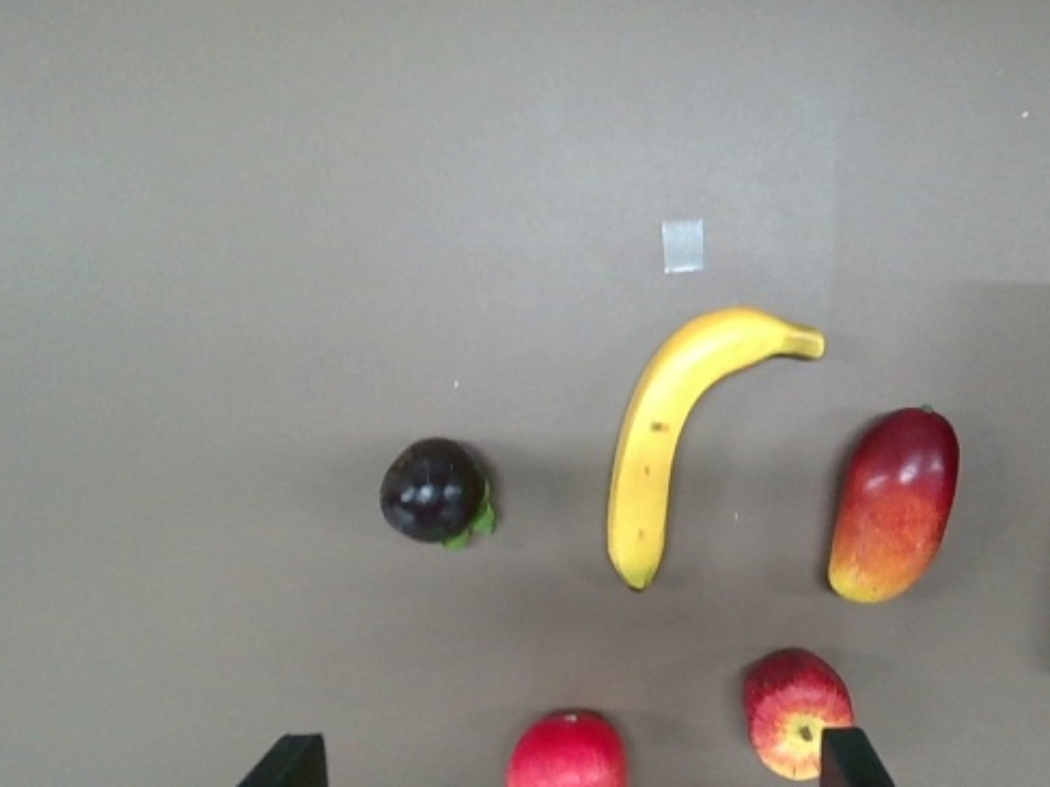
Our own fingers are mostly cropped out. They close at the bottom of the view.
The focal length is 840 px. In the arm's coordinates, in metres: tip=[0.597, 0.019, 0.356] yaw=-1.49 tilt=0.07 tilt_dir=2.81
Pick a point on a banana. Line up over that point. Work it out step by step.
Banana: pixel (719, 343)
Spot straight below the gripper: (630, 455)
Offset right in the image ~ 0.052 m
Offset up in the image ~ 0.062 m
Image right, in the arm's axes = (cos(yaw), sin(yaw)) = (cos(-1.49), sin(-1.49)) = (0.081, -0.997)
Image up, in the arm's axes = (-sin(yaw), cos(yaw)) = (0.997, 0.081)
Move = offset right * image right + offset up * image up = 0.052 * (0.081, -0.997) + 0.062 * (0.997, 0.081) = (0.066, -0.047) m
New position = tip + move = (0.597, 0.019) + (0.066, -0.047) = (0.663, -0.028) m
Distance to move = sqrt(0.066**2 + (-0.047)**2) = 0.081 m
Already lined up (within 0.02 m)? 0.081 >= 0.02, so no
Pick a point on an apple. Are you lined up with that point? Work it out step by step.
Apple: pixel (794, 693)
Spot straight below the gripper: (630, 455)
Offset right in the image ~ 0.091 m
Offset up in the image ~ -0.136 m
Image right, in the arm's axes = (cos(yaw), sin(yaw)) = (cos(-1.49), sin(-1.49)) = (0.081, -0.997)
Image up, in the arm's axes = (-sin(yaw), cos(yaw)) = (0.997, 0.081)
Move = offset right * image right + offset up * image up = 0.091 * (0.081, -0.997) + (-0.136) * (0.997, 0.081) = (-0.128, -0.102) m
New position = tip + move = (0.597, 0.019) + (-0.128, -0.102) = (0.469, -0.083) m
Distance to move = sqrt((-0.128)**2 + (-0.102)**2) = 0.164 m
Lined up (within 0.02 m)? 0.164 >= 0.02, so no
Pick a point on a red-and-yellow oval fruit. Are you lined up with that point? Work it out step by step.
Red-and-yellow oval fruit: pixel (906, 462)
Spot straight below the gripper: (630, 455)
Offset right in the image ~ 0.154 m
Offset up in the image ~ -0.004 m
Image right, in the arm's axes = (cos(yaw), sin(yaw)) = (cos(-1.49), sin(-1.49)) = (0.081, -0.997)
Image up, in the arm's axes = (-sin(yaw), cos(yaw)) = (0.997, 0.081)
Move = offset right * image right + offset up * image up = 0.154 * (0.081, -0.997) + (-0.004) * (0.997, 0.081) = (0.008, -0.154) m
New position = tip + move = (0.597, 0.019) + (0.008, -0.154) = (0.605, -0.135) m
Distance to move = sqrt(0.008**2 + (-0.154)**2) = 0.154 m
Lined up (within 0.02 m)? 0.154 >= 0.02, so no
